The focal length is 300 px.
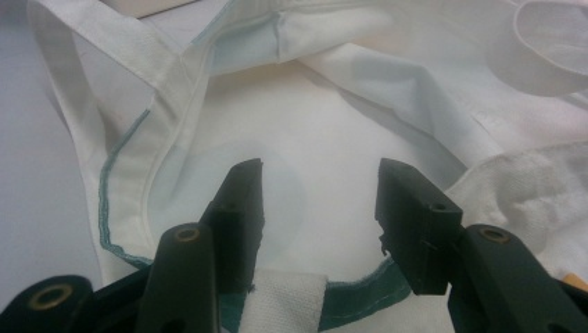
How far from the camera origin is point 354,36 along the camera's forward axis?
0.245 m

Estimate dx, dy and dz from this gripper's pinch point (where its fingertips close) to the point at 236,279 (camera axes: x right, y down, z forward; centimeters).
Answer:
(-2.3, 2.2, -3.6)

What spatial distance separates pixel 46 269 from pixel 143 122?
103 millimetres

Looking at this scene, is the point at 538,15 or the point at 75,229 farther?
the point at 538,15

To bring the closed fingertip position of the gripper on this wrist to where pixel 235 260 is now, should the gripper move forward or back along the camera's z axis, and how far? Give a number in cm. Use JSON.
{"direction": "back", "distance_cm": 3.7}

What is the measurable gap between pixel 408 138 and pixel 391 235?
13.9 centimetres

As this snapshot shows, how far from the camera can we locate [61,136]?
22.4 cm

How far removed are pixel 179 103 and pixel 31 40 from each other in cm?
25.4

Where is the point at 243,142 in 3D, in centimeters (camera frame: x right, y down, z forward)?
(-3.6, -1.7, 21.5)

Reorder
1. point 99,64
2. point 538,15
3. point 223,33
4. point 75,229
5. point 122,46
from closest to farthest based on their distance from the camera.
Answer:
point 122,46 < point 75,229 < point 223,33 < point 538,15 < point 99,64

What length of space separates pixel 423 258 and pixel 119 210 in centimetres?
12.0

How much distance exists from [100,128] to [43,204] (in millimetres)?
65

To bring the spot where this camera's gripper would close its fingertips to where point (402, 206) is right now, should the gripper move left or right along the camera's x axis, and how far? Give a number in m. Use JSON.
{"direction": "right", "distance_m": 0.021}

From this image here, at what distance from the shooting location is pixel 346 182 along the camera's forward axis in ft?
0.622

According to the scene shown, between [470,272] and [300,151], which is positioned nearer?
[470,272]

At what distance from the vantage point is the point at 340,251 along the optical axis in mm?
166

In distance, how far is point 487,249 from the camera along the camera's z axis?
2.43 inches

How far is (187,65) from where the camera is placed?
0.556 feet

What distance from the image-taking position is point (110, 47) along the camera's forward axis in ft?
0.457

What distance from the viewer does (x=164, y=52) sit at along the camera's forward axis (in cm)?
15.1

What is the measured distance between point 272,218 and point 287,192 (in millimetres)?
19

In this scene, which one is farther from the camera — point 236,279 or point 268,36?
point 268,36

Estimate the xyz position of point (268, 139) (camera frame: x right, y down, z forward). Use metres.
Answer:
(-0.018, -0.019, 0.216)

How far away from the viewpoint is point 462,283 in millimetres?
67

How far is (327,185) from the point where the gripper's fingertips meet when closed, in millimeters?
78

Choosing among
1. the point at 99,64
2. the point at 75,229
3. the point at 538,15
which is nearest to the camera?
the point at 75,229

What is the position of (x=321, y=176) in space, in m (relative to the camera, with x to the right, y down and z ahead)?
(0.018, 0.007, 0.193)
